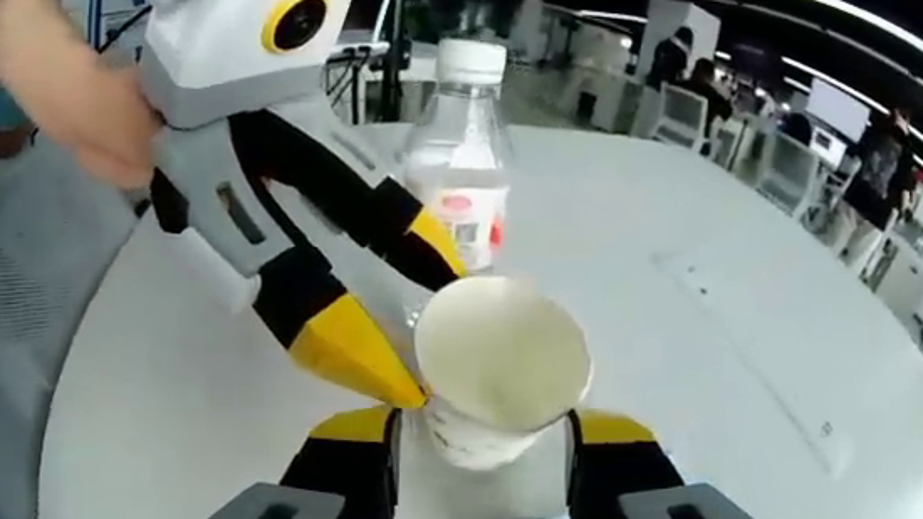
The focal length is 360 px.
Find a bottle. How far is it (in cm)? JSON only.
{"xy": [457, 172], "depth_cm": 16.0}
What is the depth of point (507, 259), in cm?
31.2
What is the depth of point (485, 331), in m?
0.132
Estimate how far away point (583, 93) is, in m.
4.069
